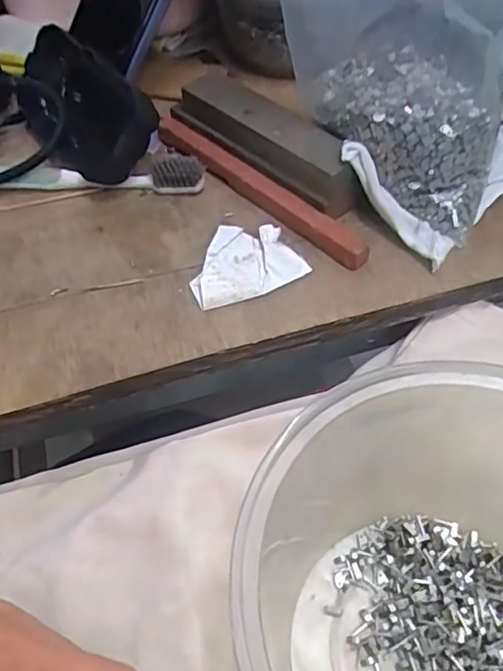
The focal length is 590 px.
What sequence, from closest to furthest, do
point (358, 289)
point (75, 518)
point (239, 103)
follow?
1. point (75, 518)
2. point (358, 289)
3. point (239, 103)

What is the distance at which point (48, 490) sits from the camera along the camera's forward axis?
24.6 cm

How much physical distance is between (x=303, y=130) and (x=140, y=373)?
0.148m

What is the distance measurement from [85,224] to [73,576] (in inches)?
6.62

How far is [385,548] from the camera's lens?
0.763 feet

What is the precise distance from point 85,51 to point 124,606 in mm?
263

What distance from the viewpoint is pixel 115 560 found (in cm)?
22.4

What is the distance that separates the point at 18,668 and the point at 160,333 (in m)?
0.137

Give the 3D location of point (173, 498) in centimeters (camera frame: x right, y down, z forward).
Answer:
(-3.1, 6.4, 23.3)

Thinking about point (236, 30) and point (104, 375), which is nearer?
point (104, 375)

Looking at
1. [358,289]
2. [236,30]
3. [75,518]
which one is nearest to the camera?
[75,518]

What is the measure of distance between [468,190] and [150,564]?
0.729 feet

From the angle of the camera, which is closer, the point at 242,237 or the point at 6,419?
the point at 6,419

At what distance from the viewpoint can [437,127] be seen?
268 mm

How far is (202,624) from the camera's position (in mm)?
210

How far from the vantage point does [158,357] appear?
0.251m

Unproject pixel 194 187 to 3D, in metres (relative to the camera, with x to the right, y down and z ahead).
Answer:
(-0.030, -0.078, 0.311)

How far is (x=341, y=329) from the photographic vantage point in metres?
0.270

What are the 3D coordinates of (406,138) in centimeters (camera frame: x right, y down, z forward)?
(7.1, -9.0, 27.1)

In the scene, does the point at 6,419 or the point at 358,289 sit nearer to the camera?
the point at 6,419

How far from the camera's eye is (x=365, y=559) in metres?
0.230

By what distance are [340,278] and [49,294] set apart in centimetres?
13.6

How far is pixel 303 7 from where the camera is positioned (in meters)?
0.278
